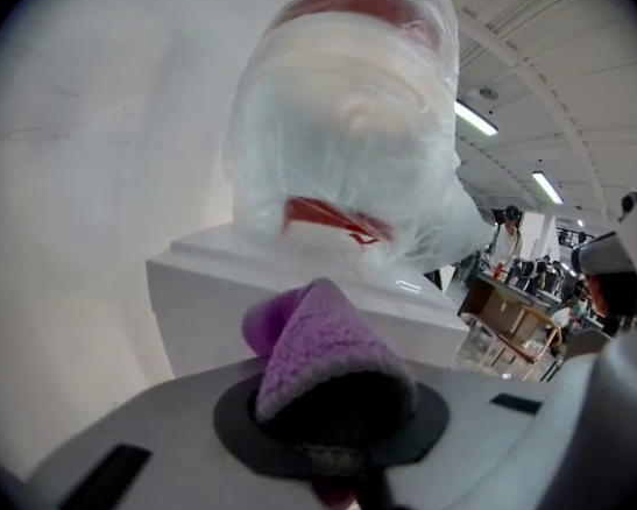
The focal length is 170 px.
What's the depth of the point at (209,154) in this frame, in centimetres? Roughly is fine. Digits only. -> 45
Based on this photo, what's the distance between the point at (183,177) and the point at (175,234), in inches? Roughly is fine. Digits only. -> 6
